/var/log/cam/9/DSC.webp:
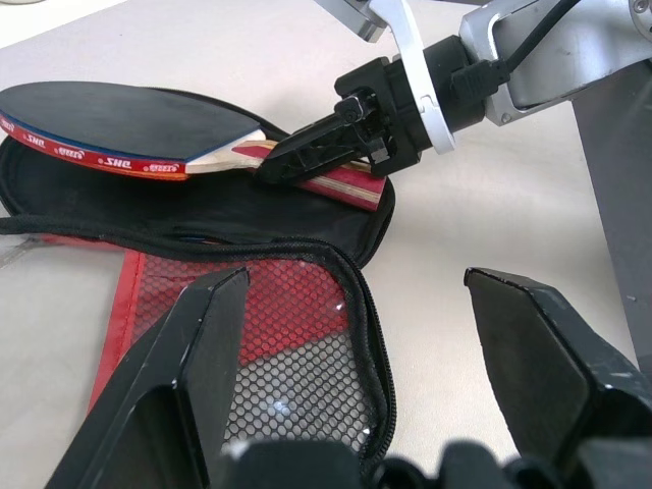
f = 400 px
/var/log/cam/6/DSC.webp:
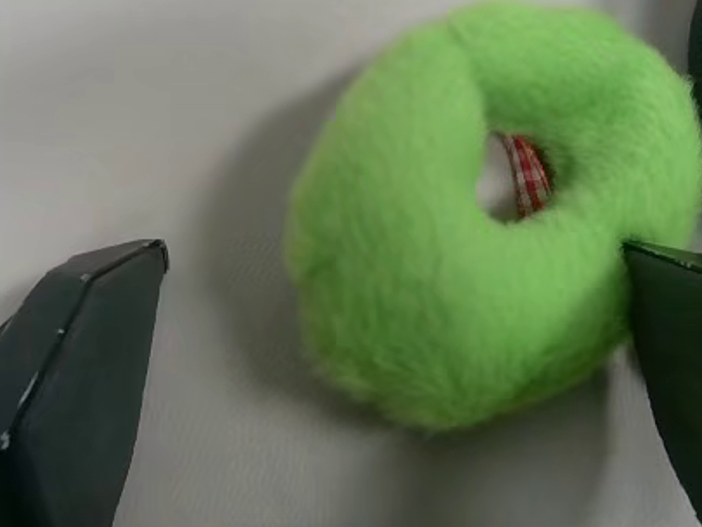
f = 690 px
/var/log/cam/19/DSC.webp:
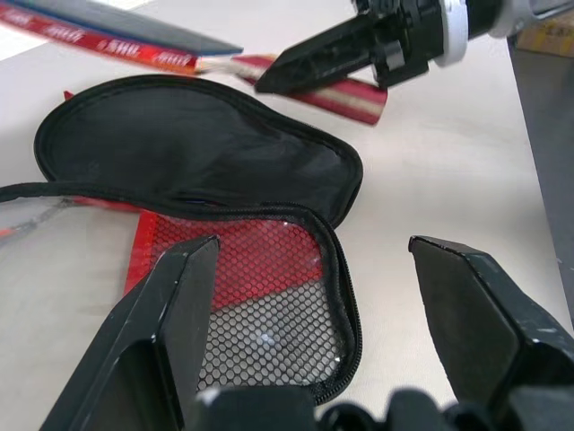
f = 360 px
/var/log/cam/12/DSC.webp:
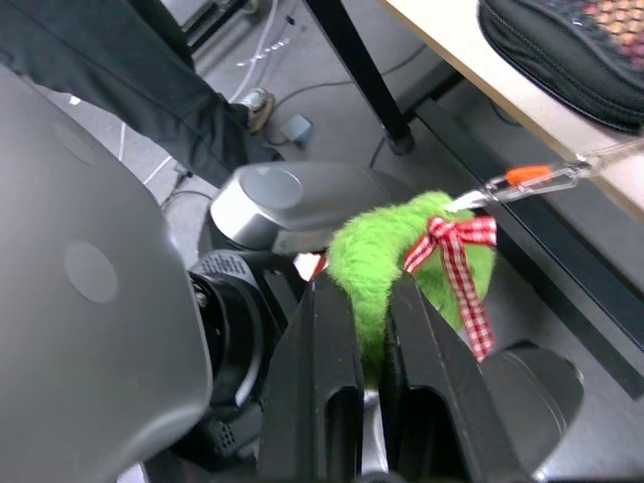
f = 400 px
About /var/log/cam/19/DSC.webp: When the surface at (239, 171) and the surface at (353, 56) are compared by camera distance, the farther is the surface at (239, 171).
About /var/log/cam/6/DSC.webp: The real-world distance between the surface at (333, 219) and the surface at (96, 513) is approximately 4.3 cm.
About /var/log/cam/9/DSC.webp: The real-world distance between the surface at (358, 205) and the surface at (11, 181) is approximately 22.7 cm.
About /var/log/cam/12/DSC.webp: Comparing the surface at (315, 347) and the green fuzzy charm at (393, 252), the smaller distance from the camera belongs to the surface at (315, 347).
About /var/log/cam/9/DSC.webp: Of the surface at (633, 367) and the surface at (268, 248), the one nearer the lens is the surface at (633, 367).
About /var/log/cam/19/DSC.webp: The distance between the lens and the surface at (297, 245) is 21.8 cm.
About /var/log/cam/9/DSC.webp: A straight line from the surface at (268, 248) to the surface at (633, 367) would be 16.6 cm long.
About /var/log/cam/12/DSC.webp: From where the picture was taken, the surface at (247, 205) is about 32.0 cm away.
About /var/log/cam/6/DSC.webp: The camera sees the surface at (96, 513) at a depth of 7.4 cm.
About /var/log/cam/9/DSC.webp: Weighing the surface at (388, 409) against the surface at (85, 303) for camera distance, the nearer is the surface at (388, 409).
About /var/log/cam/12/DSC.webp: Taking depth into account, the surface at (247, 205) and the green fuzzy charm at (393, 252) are 24.4 cm apart.
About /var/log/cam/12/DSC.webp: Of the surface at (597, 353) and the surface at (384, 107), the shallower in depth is the surface at (597, 353).
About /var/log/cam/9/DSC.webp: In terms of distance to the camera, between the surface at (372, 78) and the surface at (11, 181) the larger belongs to the surface at (11, 181).
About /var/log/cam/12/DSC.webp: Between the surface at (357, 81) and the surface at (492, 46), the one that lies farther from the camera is the surface at (357, 81).
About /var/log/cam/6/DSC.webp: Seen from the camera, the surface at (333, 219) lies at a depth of 8.8 cm.
